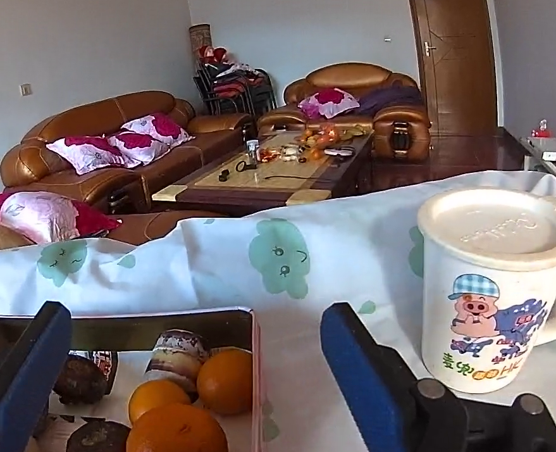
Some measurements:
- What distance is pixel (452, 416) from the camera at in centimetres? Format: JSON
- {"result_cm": 7.3}
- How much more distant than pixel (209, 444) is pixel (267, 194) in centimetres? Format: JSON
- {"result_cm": 139.2}
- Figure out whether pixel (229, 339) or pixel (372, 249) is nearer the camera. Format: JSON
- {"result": "pixel (229, 339)"}
